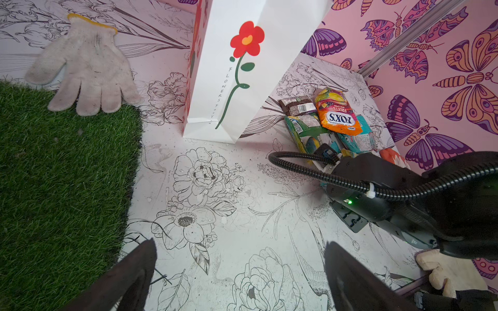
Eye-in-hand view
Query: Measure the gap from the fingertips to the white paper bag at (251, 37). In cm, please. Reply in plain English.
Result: The distance from the fingertips to the white paper bag at (251, 37) is 19.3 cm.
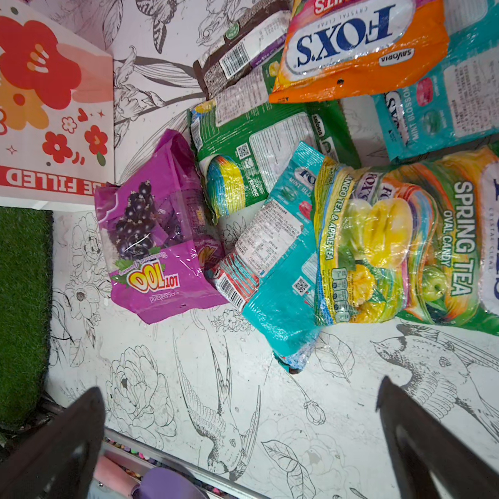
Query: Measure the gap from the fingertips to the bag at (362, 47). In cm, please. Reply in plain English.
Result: The distance from the fingertips to the bag at (362, 47) is 23.8 cm.
